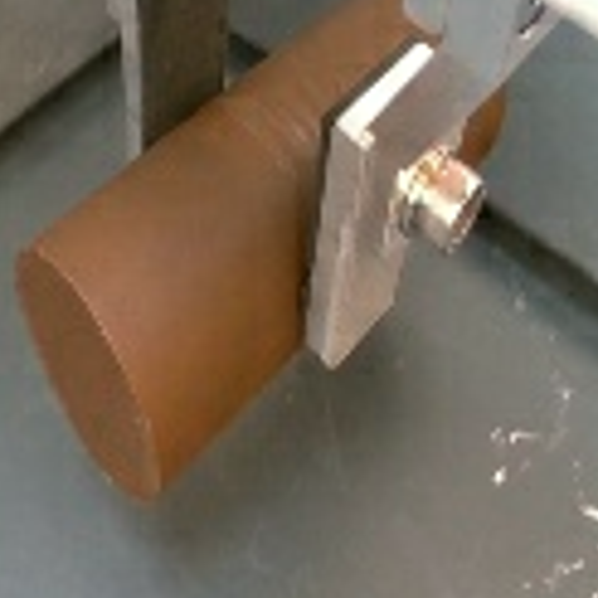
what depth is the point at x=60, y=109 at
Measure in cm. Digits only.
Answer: 23.5
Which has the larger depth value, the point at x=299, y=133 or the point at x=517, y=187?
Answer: point at x=517, y=187
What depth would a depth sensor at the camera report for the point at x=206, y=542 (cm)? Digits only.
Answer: 16.3
